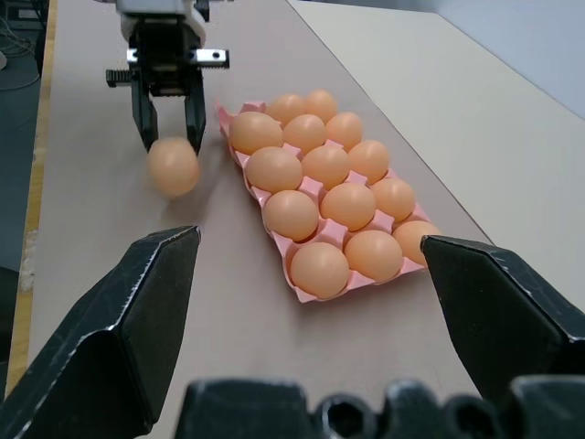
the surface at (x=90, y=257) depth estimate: 0.25 metres
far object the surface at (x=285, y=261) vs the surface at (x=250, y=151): the surface at (x=250, y=151)
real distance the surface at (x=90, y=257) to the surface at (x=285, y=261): 0.14 metres
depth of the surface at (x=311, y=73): 0.50 metres
